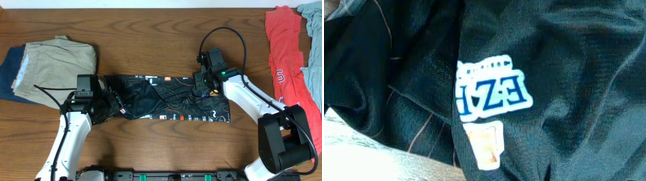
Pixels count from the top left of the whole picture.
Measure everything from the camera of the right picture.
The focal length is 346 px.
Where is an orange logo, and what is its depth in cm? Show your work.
Pixel: (486, 145)
Endpoints: (483, 124), (486, 169)
Size in the image = √((486 − 483)² + (169 − 124)²) = 45 px
True size ≈ 1.8 cm
Depth = focal length × true size / size in the image = 346 × 1.8 / 45 = 13.8 cm
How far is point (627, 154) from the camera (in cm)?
16.3
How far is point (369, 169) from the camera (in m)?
0.159
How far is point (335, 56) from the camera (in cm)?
11.9
